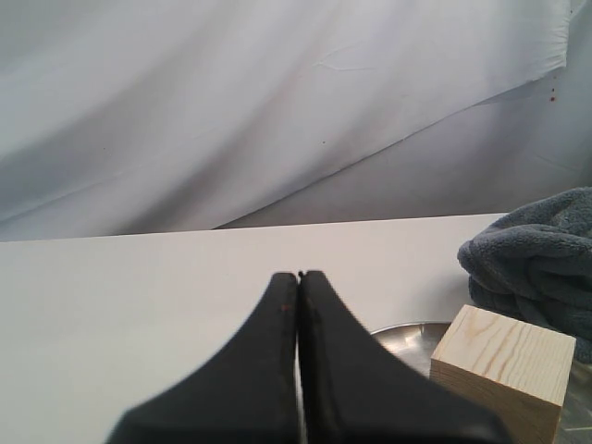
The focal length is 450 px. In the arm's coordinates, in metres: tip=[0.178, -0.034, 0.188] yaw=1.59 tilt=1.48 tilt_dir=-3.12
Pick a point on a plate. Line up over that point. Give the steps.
Plate: at (412, 342)
Spot straight below the gripper: below the image
Gap right in the image: about 0.084 m
Gap up in the image: about 0.160 m
Image right, in the arm's axes = (cos(yaw), sin(yaw)) = (cos(1.59), sin(1.59)) = (-0.019, 1.000)
Image up, in the arm's axes = (-sin(yaw), cos(yaw)) = (-1.000, -0.019)
Move = gap right * image right + gap up * image up = 0.084 * (-0.019, 1.000) + 0.160 * (-1.000, -0.019) = (-0.162, 0.081) m
Target = tip + move = (0.178, -0.034) + (-0.162, 0.081) = (0.016, 0.047) m
Length of the move = sqrt((-0.162)^2 + 0.081^2) = 0.181 m
Lined up to begin with (within 0.02 m)? 0.181 >= 0.02, so no
